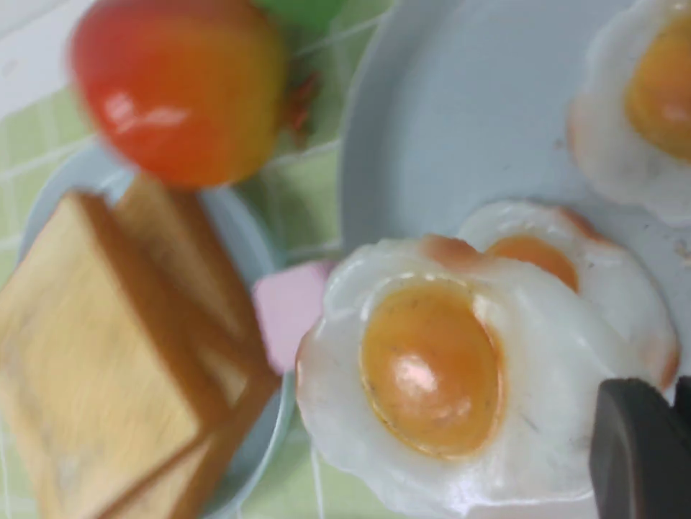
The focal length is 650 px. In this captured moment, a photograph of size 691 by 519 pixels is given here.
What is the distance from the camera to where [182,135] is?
8.78 inches

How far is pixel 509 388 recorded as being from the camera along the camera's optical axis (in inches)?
4.74

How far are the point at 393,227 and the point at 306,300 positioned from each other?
42 millimetres

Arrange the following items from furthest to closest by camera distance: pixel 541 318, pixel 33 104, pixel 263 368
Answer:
pixel 33 104 > pixel 263 368 > pixel 541 318

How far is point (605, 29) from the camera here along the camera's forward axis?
0.193 metres

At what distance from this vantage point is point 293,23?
0.240 meters

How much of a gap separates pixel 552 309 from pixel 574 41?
0.118m

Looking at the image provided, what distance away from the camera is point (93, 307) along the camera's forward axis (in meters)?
0.269

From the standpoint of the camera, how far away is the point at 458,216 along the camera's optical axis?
0.228 m

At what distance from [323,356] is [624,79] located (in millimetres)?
124

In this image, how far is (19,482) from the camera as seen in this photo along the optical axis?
1.337 feet

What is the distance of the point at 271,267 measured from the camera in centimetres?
26.5

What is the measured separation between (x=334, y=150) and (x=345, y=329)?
0.451ft

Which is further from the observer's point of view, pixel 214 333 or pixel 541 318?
pixel 214 333

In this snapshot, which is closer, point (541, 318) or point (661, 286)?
point (541, 318)

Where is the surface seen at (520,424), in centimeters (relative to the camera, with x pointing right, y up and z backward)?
(3.3, -3.1, -12.0)

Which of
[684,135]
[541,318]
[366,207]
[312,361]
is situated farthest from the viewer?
[366,207]

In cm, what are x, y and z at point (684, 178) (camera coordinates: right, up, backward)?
(9.8, 2.4, -18.4)

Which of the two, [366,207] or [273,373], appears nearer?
[366,207]

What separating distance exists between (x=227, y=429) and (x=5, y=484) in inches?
9.26

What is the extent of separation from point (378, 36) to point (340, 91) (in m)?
0.042

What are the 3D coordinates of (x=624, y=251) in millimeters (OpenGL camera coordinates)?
(86, 2, -197)

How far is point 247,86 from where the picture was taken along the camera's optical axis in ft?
0.738
